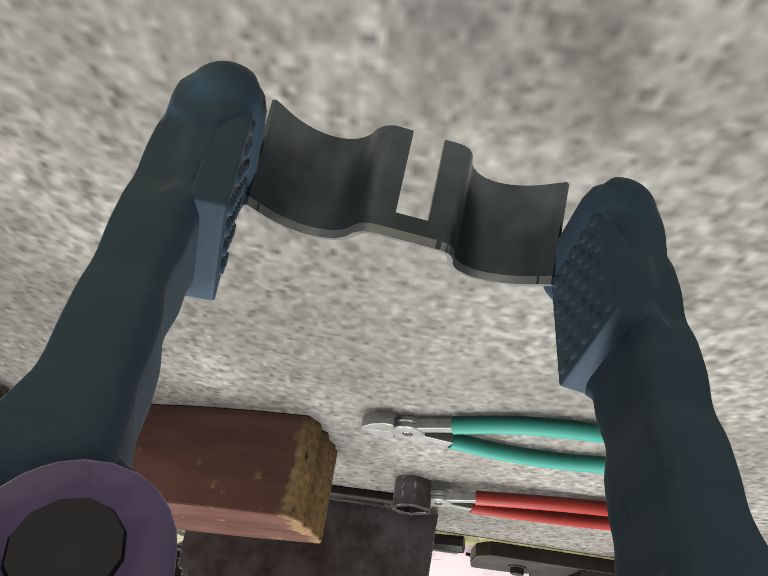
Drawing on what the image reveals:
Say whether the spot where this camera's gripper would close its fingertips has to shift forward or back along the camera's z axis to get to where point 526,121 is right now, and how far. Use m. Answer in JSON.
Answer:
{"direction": "forward", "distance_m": 0.044}

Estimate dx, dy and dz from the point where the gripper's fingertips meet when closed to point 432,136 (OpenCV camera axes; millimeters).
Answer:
(7, -23, 53)

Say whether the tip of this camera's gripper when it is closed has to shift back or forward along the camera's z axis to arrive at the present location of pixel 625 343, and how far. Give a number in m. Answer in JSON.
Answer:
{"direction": "back", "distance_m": 0.028}

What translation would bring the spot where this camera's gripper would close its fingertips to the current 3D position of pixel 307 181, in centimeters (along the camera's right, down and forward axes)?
(-2.4, -0.2, 0.7)

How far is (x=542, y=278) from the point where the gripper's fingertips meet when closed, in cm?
3.4

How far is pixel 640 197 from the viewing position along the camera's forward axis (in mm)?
124

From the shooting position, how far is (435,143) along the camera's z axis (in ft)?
0.621

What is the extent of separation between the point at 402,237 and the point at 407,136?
22 mm

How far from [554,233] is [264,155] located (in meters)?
0.064

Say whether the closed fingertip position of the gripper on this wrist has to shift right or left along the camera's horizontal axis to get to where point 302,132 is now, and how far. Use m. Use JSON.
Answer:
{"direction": "left", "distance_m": 0.025}

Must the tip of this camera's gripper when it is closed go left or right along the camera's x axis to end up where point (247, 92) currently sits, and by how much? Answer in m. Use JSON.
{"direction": "left", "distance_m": 0.032}

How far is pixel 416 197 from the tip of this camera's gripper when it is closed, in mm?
77

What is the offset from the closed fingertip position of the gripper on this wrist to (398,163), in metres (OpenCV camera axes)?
(-0.004, -0.004, -0.003)

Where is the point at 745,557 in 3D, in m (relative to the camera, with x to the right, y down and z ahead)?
(0.043, 0.032, 0.075)

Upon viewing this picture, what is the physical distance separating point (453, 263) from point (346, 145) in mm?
36

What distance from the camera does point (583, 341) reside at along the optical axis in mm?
112

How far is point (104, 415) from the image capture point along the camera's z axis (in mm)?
67

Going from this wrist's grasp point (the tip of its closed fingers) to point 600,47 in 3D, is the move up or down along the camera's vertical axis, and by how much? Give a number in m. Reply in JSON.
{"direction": "up", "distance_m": 0.037}

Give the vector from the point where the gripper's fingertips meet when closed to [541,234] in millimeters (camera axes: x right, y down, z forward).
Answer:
(28, 9, 7)

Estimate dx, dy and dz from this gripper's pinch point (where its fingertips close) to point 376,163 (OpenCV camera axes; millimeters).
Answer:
(-8, -5, -2)
